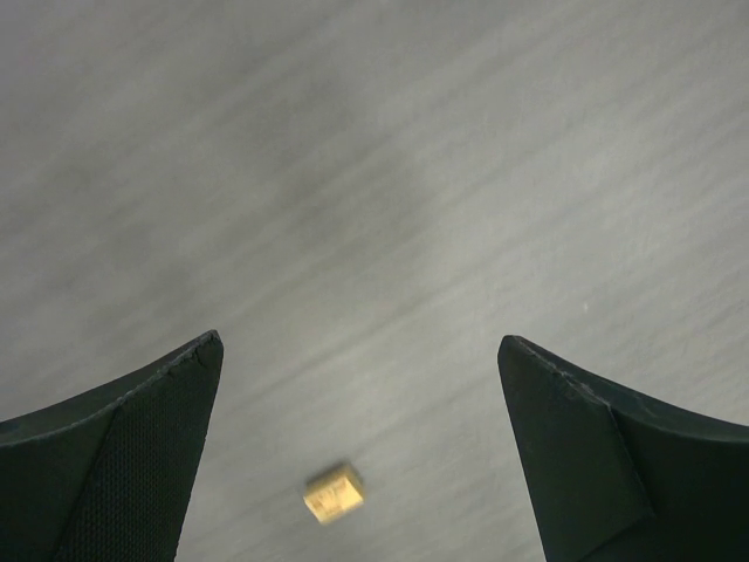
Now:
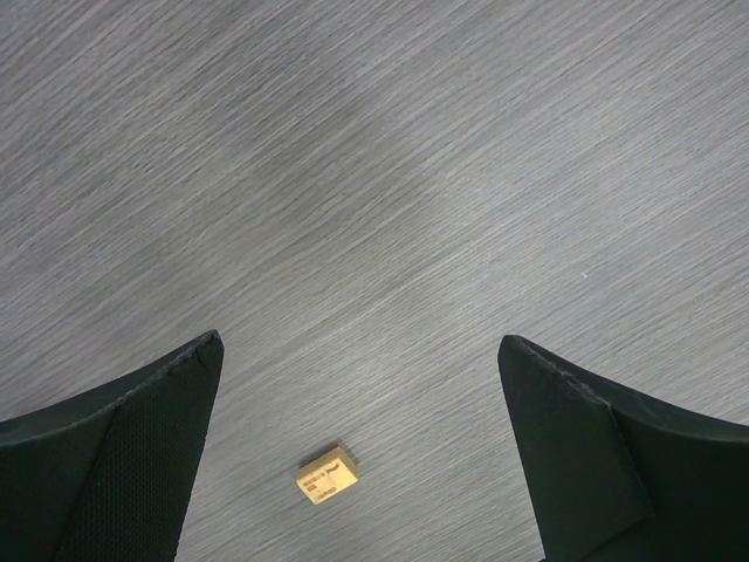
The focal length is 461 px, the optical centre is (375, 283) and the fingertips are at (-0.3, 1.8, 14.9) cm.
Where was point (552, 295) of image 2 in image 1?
[555, 325]
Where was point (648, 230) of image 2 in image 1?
[646, 265]
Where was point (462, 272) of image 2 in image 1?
[467, 298]
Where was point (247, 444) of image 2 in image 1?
[255, 460]
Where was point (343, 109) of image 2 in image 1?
[344, 121]
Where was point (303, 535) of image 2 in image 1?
[307, 552]
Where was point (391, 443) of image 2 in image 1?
[397, 463]
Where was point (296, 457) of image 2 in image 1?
[303, 474]
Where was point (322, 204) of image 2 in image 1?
[327, 222]
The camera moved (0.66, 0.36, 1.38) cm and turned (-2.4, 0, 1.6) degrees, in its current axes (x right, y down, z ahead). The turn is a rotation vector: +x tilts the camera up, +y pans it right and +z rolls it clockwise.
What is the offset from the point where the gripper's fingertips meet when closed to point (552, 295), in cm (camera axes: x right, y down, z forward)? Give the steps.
Same point in image 1: (555, 325)
Lens distortion: small
Without the rotation = (555, 325) rotated by (2.4, 0, -1.6) degrees = (555, 301)
Disparity in y = 301 - 295 = 6 px, too small to triangulate
Depth ~ 26.2 cm
Right of the camera = (x - centre x) * depth / focal length = (552 - 375) * 26.2 / 461 = 10.1 cm
Down from the camera = (y - centre y) * depth / focal length = (295 - 283) * 26.2 / 461 = 0.7 cm
From the fingertips = (right, down, depth) - fingertips = (10.1, 0.7, 26.2) - (-0.3, 1.8, 14.9) = (10.4, -1.1, 11.3) cm
Would the fingertips close on that exact spot? no
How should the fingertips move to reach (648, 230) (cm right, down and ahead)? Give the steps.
Same point in image 1: (646, 265)
Lens distortion: small
Without the rotation = (646, 265) rotated by (2.4, 0, -1.6) degrees = (646, 238)
Disparity in y = 238 - 230 = 8 px, too small to triangulate
Depth ~ 25.2 cm
Right of the camera ~ 15.1 cm
Down from the camera ~ -3.0 cm
From the fingertips = (right, down, depth) - fingertips = (15.1, -3.0, 25.2) - (-0.3, 1.8, 14.9) = (15.4, -4.8, 10.3) cm
Would the fingertips close on that exact spot? no
